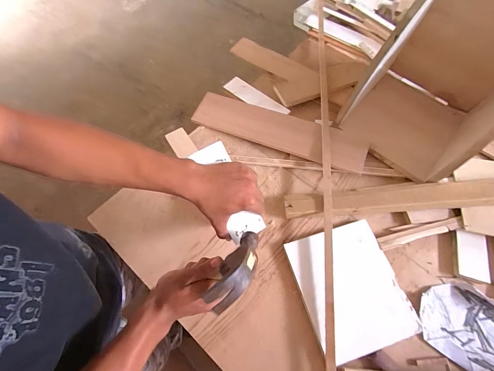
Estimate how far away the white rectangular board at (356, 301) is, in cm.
53.1
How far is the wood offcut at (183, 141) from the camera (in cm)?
70.8
